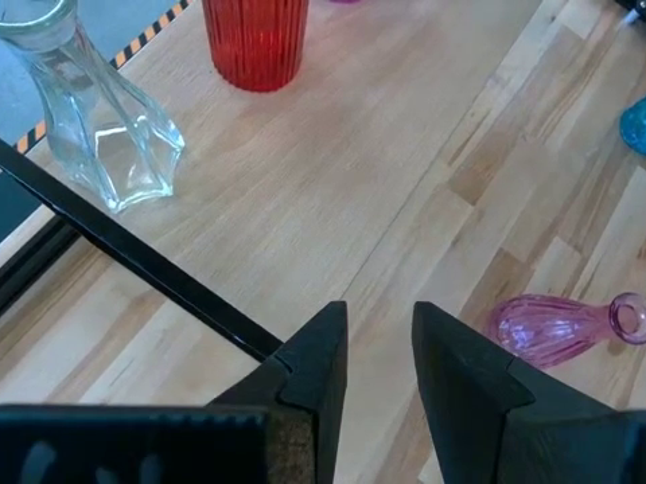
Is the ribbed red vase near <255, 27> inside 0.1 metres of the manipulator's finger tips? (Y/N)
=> N
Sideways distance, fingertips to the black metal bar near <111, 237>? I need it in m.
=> 0.13 metres left, more or less.
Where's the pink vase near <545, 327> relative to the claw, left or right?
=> The pink vase near <545, 327>? right.
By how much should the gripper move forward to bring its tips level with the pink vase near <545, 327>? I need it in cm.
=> Estimated 22 centimetres.
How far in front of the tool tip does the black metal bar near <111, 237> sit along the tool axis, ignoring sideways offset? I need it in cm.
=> I'd say 11 centimetres.
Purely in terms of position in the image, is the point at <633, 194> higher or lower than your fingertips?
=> The point at <633, 194> is higher in the image.
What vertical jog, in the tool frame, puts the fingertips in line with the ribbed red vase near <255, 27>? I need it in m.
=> It's 0.09 metres up in the gripper's frame.
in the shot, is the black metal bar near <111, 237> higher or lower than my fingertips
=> In the shot, the black metal bar near <111, 237> appears higher than the fingertips.
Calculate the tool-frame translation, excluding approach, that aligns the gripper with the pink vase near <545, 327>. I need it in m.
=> Move the gripper 0.15 metres right and 0.13 metres down.
